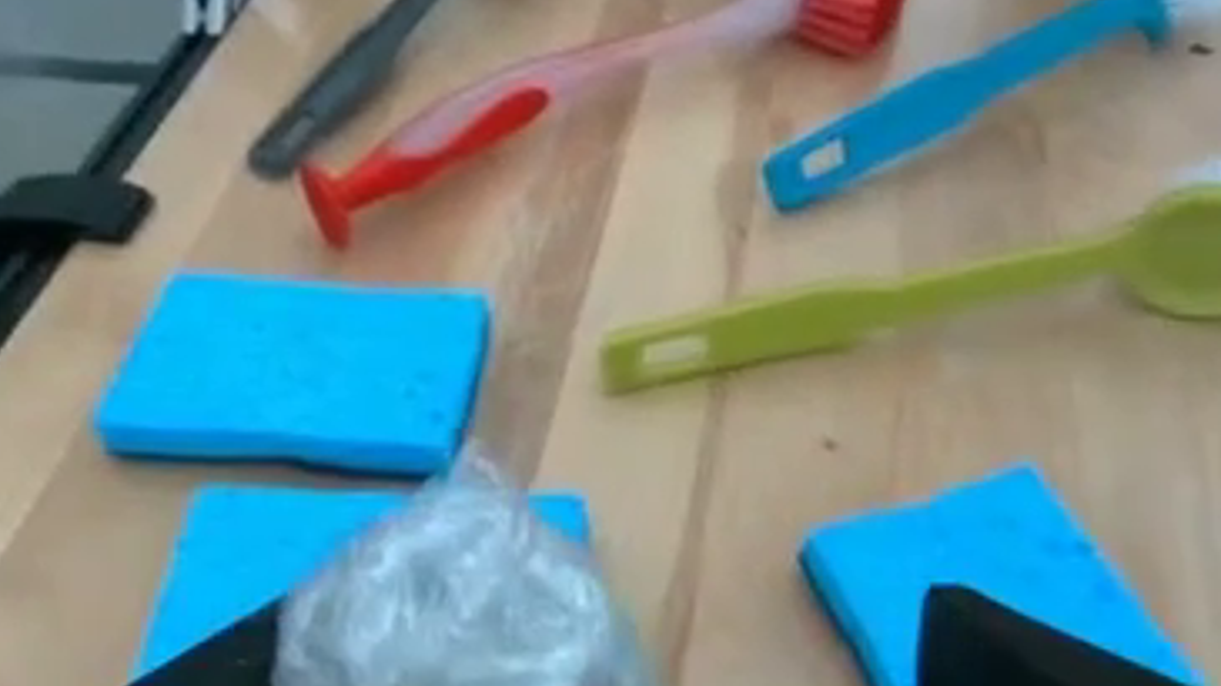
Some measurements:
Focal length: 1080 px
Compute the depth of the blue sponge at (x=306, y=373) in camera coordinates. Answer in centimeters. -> About 31.0 cm.
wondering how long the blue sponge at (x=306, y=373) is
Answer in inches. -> About 4.1 in.
